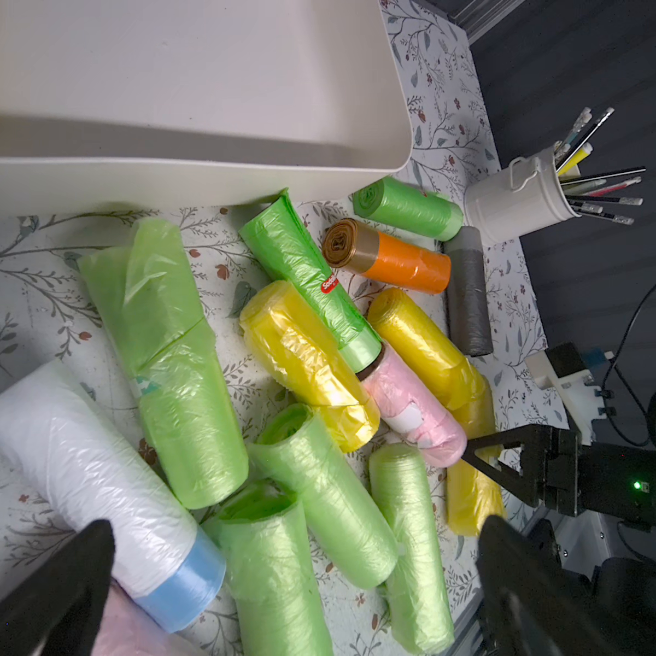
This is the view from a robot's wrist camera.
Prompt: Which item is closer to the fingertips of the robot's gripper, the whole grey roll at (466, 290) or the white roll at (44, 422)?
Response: the white roll

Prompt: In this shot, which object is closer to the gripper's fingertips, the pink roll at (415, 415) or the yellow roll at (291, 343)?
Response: the yellow roll

